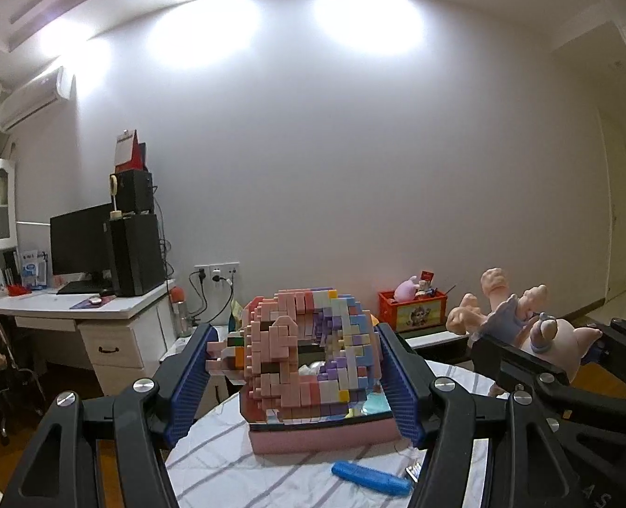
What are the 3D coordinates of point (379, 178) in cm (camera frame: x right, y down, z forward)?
(35.3, -39.4, 145.3)

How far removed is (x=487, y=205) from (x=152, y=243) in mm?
1905

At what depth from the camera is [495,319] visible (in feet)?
0.35

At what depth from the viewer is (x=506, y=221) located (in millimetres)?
1560

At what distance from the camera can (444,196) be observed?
1.50 m

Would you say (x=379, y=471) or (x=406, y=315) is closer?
(x=379, y=471)

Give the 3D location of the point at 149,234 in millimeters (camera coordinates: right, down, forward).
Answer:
(-776, -95, 1210)

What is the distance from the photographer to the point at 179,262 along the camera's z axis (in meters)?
1.41

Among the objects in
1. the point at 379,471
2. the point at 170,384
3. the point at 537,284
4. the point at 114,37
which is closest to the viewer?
the point at 170,384

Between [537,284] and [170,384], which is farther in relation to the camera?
[537,284]

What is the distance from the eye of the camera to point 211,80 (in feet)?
4.25

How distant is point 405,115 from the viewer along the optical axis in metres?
1.42

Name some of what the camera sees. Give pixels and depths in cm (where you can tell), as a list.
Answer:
- pastel brick model (307, 356)
- pink box (321, 435): 31.8 cm
- striped table (252, 496): 23.8 cm
- blue tube (371, 477): 25.4 cm

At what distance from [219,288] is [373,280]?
2.674 ft

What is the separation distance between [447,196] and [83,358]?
264.5 centimetres

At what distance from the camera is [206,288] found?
1.43 m

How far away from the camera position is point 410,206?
58.56 inches

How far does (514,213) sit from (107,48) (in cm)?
296.2
